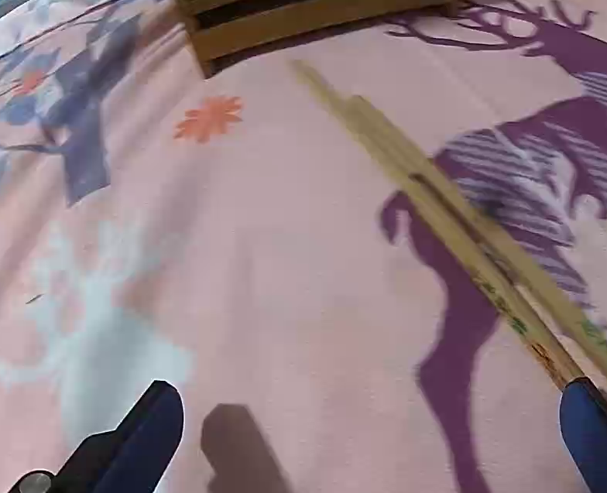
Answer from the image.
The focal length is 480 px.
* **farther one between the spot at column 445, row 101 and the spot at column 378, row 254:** The spot at column 445, row 101
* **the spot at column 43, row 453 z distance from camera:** 127 mm
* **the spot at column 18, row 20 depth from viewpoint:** 352 mm
